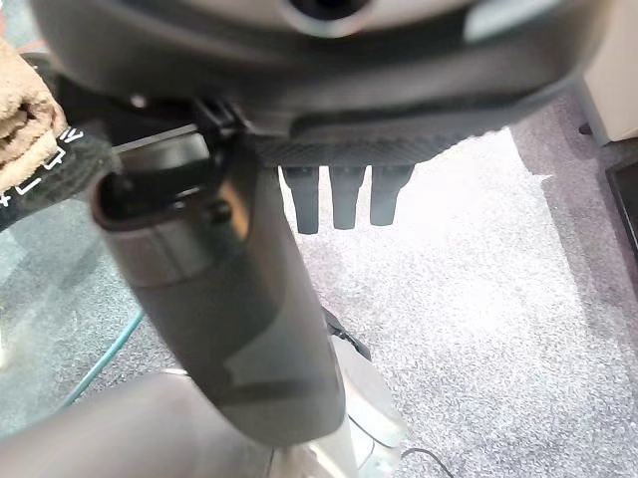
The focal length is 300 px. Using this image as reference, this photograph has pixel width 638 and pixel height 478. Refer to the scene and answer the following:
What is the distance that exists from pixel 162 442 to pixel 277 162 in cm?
10.5

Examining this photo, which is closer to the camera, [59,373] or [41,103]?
[41,103]

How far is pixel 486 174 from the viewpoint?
619mm

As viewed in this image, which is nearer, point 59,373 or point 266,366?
point 266,366

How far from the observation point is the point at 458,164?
0.623m

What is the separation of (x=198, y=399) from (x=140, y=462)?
2.9 cm

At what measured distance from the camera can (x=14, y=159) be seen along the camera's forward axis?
0.789ft

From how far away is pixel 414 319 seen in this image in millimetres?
562

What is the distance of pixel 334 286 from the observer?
0.573m

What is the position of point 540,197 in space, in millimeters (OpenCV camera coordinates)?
(455, -105, 610)

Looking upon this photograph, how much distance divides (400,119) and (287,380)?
5.8cm

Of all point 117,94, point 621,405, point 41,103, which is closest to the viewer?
point 117,94

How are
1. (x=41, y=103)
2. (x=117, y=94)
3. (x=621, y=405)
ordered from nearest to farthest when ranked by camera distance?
(x=117, y=94) → (x=41, y=103) → (x=621, y=405)

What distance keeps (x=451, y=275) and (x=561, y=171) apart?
33.2 centimetres

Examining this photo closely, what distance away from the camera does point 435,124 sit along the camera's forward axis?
0.055m

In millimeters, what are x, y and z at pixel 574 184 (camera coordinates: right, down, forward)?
(532, -133, 617)

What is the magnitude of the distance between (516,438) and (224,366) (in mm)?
672

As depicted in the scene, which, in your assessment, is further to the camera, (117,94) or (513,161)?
(513,161)

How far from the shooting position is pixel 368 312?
56.4 cm

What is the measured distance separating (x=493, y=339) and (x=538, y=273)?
15.8 centimetres

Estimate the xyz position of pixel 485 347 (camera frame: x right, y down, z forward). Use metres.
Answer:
(0.311, 0.181, 0.553)

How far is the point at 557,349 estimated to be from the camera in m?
0.553

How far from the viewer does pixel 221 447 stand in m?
0.113
